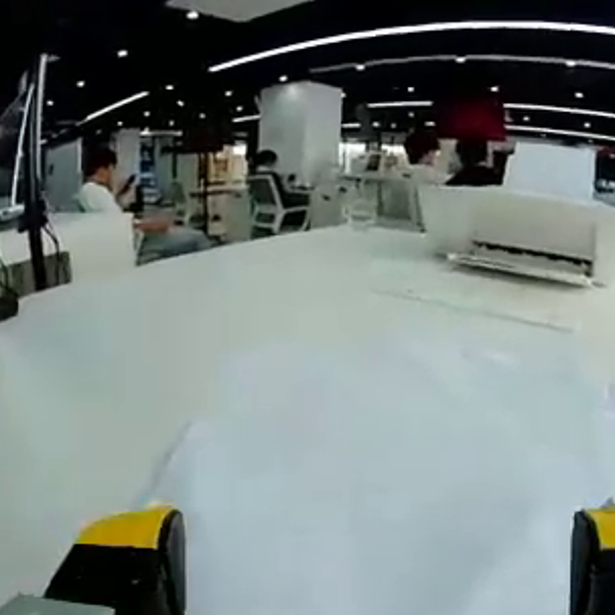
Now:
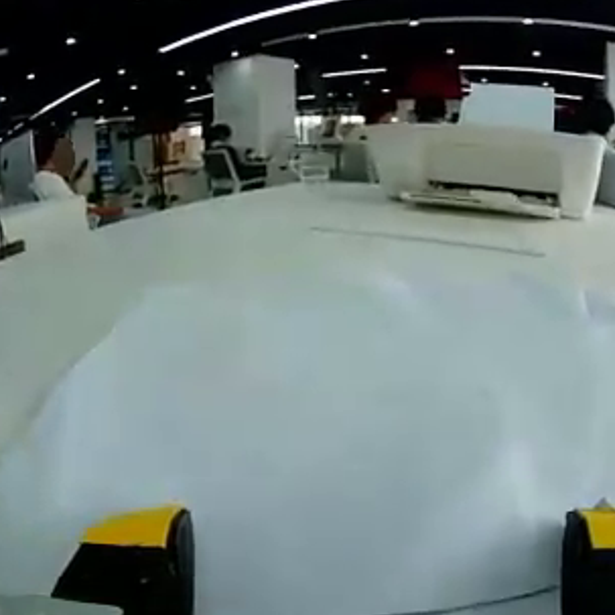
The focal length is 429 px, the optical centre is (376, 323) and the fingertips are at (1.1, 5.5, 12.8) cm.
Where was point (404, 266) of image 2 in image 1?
[445, 337]
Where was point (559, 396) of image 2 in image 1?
[575, 474]
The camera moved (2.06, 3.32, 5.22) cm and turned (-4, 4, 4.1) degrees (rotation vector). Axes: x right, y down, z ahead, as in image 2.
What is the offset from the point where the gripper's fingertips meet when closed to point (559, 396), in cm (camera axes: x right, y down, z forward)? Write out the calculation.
Same point in image 1: (575, 474)
Lens distortion: too large to triangulate
Depth by eye ~ 18.0 cm
Right of the camera ~ 8.3 cm
Down from the camera ~ 3.3 cm
Offset = (right, down, depth) - fingertips = (8.3, 3.3, 18.0) - (1.1, 5.5, 12.8) = (7.2, -2.2, 5.2) cm
Would closing now pinch that exact spot? no
